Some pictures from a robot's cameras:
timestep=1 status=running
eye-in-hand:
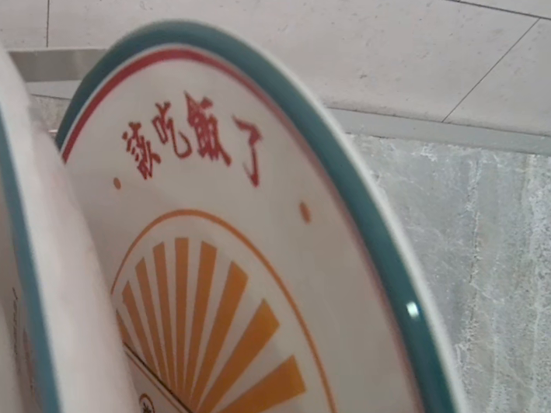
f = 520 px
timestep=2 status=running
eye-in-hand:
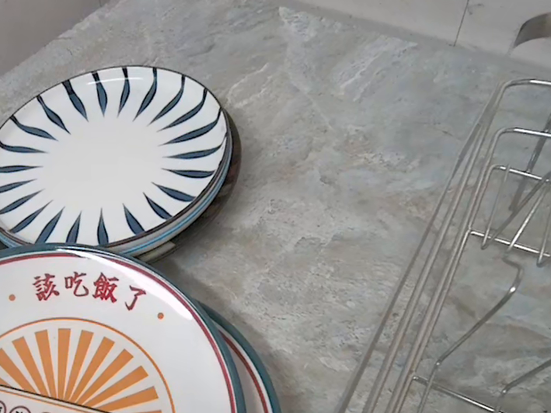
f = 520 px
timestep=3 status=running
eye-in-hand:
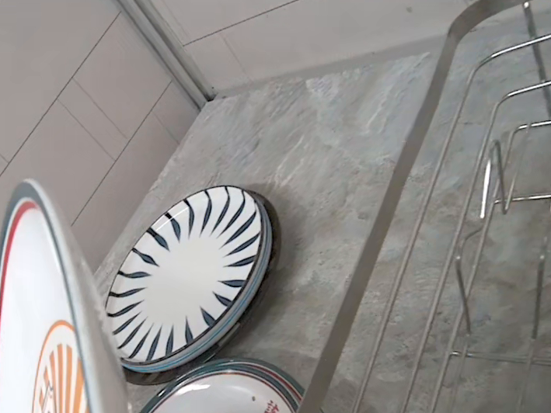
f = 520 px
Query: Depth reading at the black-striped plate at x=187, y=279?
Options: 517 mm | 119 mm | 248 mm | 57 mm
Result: 517 mm
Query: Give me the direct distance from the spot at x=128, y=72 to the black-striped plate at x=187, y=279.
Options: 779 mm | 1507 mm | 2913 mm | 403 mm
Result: 403 mm
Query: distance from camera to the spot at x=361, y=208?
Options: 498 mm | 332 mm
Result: 498 mm
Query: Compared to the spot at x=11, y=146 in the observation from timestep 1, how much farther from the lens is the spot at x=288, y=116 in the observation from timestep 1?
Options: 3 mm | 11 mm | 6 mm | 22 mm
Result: 22 mm
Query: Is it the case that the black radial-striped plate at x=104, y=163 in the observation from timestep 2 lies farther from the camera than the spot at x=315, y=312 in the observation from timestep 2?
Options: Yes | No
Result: Yes
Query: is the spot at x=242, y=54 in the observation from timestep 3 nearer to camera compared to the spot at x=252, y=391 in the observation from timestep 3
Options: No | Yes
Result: No
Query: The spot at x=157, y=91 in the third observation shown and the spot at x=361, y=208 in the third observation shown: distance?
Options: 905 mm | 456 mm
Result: 456 mm
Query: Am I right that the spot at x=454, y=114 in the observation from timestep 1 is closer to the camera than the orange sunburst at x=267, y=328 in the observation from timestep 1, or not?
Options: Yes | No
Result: No
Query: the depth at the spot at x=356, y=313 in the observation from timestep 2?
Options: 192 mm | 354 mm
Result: 354 mm
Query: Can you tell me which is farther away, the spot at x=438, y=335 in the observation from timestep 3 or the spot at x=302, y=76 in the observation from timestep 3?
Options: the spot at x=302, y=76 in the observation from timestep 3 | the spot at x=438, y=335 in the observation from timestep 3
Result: the spot at x=302, y=76 in the observation from timestep 3
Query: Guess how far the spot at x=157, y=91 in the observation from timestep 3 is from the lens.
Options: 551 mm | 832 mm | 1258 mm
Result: 832 mm
